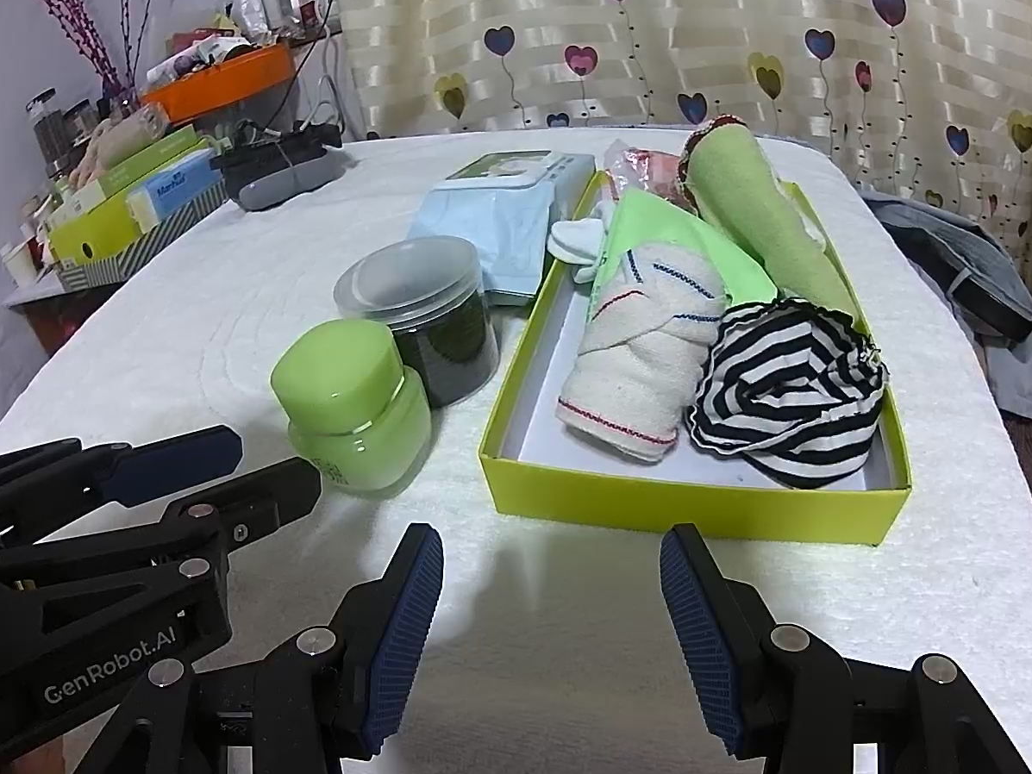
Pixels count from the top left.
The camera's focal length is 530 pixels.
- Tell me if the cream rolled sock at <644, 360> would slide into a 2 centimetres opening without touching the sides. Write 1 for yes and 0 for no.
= 0
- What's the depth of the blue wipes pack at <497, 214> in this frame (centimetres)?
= 26.9
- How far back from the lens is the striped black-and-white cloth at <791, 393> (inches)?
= 7.0
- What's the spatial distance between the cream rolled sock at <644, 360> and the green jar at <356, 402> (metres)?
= 0.101
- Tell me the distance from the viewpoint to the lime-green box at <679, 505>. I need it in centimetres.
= 17.0
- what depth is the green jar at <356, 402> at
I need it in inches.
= 7.1
